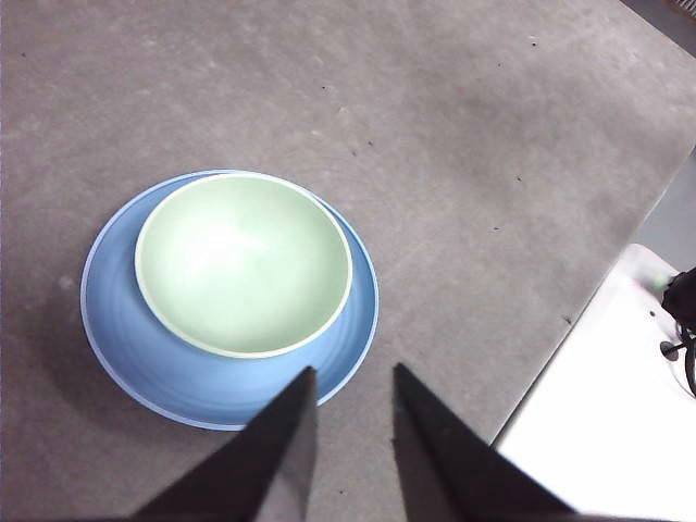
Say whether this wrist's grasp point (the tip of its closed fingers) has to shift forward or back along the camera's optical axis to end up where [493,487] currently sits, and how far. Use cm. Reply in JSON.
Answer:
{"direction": "back", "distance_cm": 5.2}

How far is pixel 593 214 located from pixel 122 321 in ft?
1.526

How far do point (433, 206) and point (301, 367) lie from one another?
0.209 m

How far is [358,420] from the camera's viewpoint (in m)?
0.351

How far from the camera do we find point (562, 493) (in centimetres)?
36.4

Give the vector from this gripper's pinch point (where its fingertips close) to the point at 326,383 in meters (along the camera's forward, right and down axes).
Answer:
(0.220, -0.021, 0.055)

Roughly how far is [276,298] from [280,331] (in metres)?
0.027

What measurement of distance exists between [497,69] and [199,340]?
1.642ft

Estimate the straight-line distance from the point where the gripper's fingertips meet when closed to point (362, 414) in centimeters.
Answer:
24.5

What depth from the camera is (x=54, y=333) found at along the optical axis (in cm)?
32.3

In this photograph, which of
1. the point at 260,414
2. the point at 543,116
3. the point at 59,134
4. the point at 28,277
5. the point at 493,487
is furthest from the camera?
the point at 543,116

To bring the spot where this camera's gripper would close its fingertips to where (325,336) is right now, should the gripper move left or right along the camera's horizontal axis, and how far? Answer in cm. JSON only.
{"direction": "left", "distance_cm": 2.4}

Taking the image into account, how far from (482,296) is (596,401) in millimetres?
125

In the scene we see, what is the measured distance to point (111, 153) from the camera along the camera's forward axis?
40.1 cm

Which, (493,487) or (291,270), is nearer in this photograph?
(493,487)

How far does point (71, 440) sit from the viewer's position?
11.57 inches

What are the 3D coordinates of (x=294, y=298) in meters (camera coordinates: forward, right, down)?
(0.369, -0.046, 0.028)

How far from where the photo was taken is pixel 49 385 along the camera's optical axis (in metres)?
0.306

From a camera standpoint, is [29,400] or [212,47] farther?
[212,47]

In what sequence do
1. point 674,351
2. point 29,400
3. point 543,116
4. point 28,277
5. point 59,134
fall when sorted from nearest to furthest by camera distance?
point 29,400
point 28,277
point 59,134
point 674,351
point 543,116

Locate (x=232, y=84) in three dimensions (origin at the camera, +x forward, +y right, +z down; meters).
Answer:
(0.477, -0.119, -0.171)

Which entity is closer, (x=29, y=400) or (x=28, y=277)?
(x=29, y=400)

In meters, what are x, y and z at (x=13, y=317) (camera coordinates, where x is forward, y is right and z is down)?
(0.320, -0.221, 0.036)

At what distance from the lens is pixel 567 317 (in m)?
0.450

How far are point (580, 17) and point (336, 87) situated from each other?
1.543ft

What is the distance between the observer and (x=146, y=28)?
1.582ft

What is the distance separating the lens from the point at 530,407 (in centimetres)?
39.3
